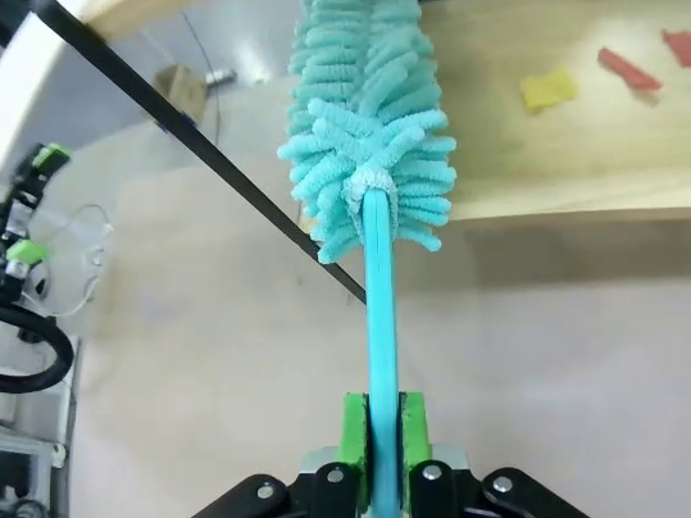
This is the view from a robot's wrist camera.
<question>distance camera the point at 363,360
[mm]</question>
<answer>Close to 405 millimetres.</answer>
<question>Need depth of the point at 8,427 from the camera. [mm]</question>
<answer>Around 1780 millimetres.</answer>
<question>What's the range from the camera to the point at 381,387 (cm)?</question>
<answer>It's about 13.7 centimetres away.</answer>
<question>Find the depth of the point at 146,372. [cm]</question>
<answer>Its depth is about 48.9 centimetres.</answer>
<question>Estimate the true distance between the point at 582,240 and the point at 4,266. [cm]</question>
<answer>Just about 49.9 centimetres.</answer>
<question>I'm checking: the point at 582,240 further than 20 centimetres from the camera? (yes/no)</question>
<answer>yes</answer>
